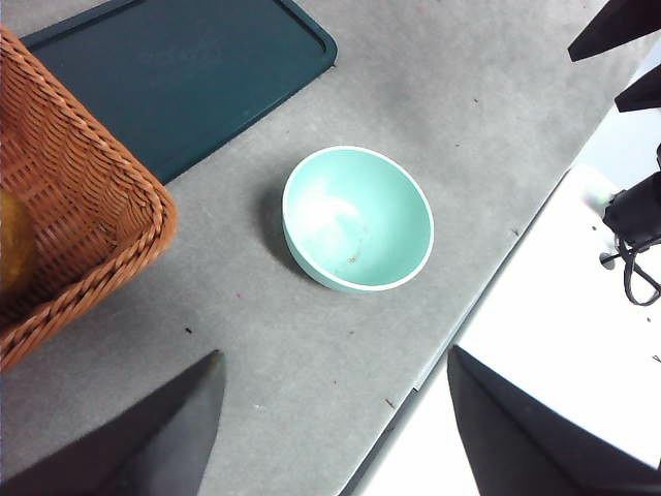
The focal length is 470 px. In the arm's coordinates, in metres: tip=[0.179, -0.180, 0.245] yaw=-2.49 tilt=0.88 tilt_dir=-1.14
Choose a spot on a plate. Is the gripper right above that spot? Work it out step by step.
Plate: pixel (175, 84)
Where the gripper would land: (255, 446)
Error right in the picture ≈ -0.094 m
Error up in the picture ≈ 0.283 m
Picture right, in the arm's axes = (cos(yaw), sin(yaw)) = (cos(-2.49), sin(-2.49)) = (-0.795, -0.606)
Picture up, in the arm's axes = (-sin(yaw), cos(yaw)) = (0.606, -0.795)
Move = error right · picture right + error up · picture up = -0.094 · (-0.795, -0.606) + 0.283 · (0.606, -0.795) = (0.246, -0.168) m
New position = tip + move = (0.179, -0.180) + (0.246, -0.168) = (0.425, -0.348) m
Distance to move = √(0.246² + (-0.168)²) = 0.298 m
Lined up (within 0.02 m)? 0.298 ≥ 0.02, so no
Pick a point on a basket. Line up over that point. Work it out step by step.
Basket: pixel (73, 206)
Where the gripper would land: (255, 446)
Error right in the picture ≈ -0.142 m
Error up in the picture ≈ 0.152 m
Picture right, in the arm's axes = (cos(yaw), sin(yaw)) = (cos(-2.49), sin(-2.49)) = (-0.795, -0.606)
Picture up, in the arm's axes = (-sin(yaw), cos(yaw)) = (0.606, -0.795)
Move = error right · picture right + error up · picture up = -0.142 · (-0.795, -0.606) + 0.152 · (0.606, -0.795) = (0.205, -0.035) m
New position = tip + move = (0.179, -0.180) + (0.205, -0.035) = (0.384, -0.215) m
Distance to move = √(0.205² + (-0.035)²) = 0.208 m
Lined up to begin with (within 0.02 m)? 0.208 ≥ 0.02, so no
